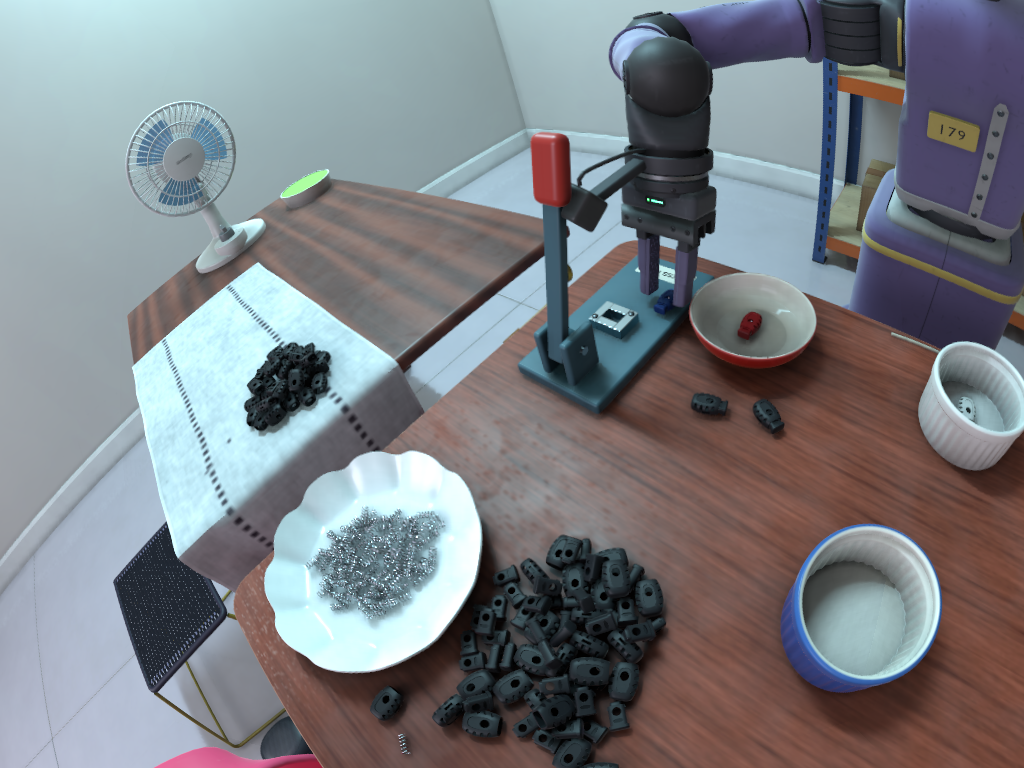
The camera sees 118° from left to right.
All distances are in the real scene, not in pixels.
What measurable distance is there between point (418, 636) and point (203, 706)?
3.228ft

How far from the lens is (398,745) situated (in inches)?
9.66

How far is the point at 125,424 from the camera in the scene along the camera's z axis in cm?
148.5

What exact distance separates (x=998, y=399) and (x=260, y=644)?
1.987ft

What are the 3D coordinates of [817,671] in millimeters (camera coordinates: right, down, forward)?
(156, 147, 191)

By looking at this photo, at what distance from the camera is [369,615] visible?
0.303 metres

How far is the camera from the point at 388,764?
0.237 metres

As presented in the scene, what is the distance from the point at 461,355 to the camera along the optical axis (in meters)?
1.354

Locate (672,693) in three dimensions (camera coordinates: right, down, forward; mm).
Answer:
(90, 174, 233)

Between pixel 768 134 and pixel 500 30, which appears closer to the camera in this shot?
pixel 768 134

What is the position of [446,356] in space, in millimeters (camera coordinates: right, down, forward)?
(-181, -76, 1369)

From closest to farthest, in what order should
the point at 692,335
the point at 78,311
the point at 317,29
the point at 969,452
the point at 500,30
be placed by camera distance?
1. the point at 969,452
2. the point at 692,335
3. the point at 78,311
4. the point at 317,29
5. the point at 500,30

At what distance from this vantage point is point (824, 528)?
0.883 feet

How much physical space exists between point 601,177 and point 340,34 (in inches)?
46.88

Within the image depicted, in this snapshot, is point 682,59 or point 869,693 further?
point 682,59

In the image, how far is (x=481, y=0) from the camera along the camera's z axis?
70.04 inches

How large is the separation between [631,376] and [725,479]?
0.384 feet

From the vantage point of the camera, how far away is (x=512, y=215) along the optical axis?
61.7cm

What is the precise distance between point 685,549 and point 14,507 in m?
2.255

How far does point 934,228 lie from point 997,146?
17.2 centimetres

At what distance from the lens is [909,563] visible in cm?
20.4

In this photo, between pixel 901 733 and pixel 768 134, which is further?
pixel 768 134

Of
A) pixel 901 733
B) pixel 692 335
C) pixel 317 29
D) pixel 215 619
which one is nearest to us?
pixel 901 733
